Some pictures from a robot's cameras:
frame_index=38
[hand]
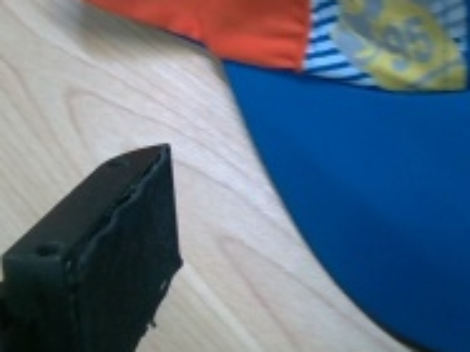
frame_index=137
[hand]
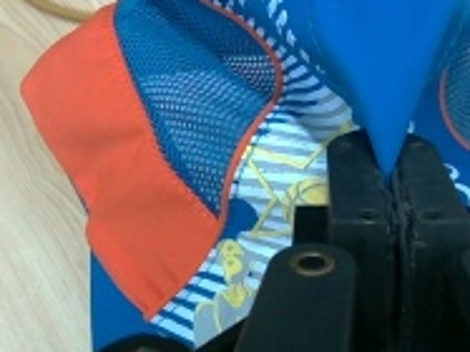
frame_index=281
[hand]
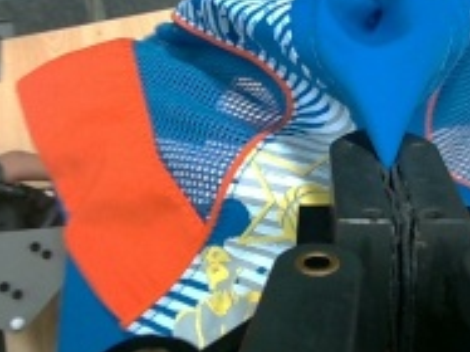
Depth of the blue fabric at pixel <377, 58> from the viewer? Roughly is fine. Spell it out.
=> Four inches
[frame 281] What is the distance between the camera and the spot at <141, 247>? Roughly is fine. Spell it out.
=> Five inches
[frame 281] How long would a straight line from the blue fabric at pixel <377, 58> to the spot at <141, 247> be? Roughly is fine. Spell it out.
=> Three inches
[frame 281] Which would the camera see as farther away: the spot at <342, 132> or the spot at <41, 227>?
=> The spot at <41, 227>
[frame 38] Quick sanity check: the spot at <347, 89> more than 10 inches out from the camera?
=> No
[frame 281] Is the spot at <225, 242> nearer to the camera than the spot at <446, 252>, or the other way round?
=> The spot at <446, 252>
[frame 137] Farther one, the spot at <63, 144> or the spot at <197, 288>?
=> The spot at <63, 144>
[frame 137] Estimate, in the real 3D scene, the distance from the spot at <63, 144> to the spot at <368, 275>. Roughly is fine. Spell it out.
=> Five inches
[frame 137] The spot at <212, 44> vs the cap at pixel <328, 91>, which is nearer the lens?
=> The cap at pixel <328, 91>
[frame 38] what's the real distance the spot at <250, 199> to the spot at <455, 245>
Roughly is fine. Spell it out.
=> Two inches
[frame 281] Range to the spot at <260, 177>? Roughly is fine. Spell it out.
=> Five inches
